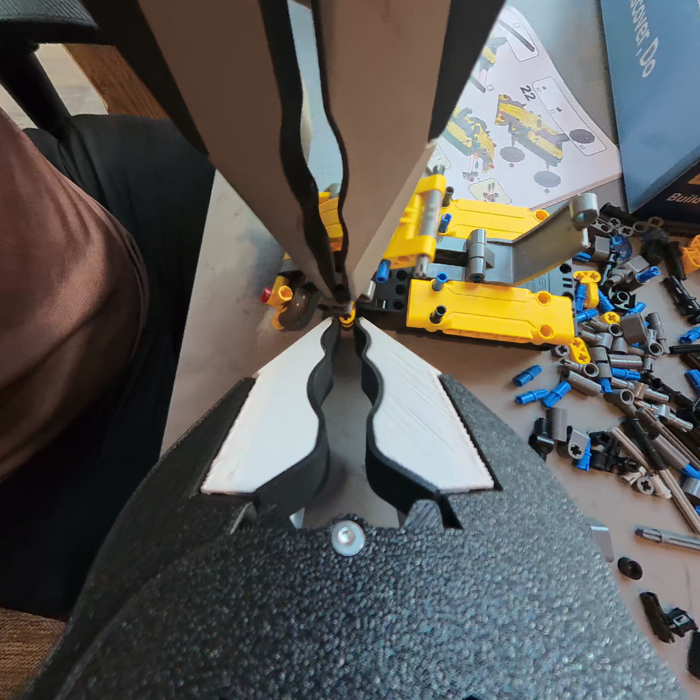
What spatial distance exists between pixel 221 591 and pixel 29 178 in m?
0.30

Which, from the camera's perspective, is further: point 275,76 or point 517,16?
point 517,16

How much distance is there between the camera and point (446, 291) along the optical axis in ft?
0.44

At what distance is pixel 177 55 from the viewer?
0.06m

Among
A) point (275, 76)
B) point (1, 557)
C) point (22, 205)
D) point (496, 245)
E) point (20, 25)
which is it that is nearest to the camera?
point (275, 76)

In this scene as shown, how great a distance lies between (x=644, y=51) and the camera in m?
0.19

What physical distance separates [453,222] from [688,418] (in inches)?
5.96

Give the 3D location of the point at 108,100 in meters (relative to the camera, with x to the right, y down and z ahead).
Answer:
(-0.587, -0.608, 0.715)

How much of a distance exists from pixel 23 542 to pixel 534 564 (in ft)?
1.11

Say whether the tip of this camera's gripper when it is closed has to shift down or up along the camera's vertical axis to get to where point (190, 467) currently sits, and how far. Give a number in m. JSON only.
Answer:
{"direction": "down", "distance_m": 0.041}

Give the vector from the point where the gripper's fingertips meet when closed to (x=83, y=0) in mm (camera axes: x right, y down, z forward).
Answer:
(-53, -56, -94)

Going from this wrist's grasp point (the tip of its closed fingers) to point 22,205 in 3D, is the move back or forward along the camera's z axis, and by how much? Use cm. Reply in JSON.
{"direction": "forward", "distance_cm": 4.2}

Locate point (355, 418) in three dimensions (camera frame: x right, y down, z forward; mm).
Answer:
(3, 35, 150)

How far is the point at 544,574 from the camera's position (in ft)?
0.17

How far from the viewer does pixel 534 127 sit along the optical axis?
0.20 meters

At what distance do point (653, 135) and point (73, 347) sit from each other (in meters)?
0.41

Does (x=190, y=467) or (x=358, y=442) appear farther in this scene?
(x=358, y=442)

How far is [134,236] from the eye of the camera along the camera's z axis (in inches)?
12.42

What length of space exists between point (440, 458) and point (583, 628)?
0.111 feet

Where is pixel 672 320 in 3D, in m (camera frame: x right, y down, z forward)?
(0.182, -0.017, 0.166)

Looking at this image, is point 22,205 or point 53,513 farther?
point 53,513

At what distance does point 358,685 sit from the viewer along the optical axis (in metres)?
0.04

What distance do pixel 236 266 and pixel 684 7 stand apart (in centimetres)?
29.2

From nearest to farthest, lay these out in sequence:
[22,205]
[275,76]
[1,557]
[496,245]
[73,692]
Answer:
[73,692] < [275,76] < [496,245] < [22,205] < [1,557]

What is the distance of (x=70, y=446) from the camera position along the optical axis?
0.24m

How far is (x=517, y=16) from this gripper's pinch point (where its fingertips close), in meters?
0.29

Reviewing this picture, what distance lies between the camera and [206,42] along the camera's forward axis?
0.202 feet
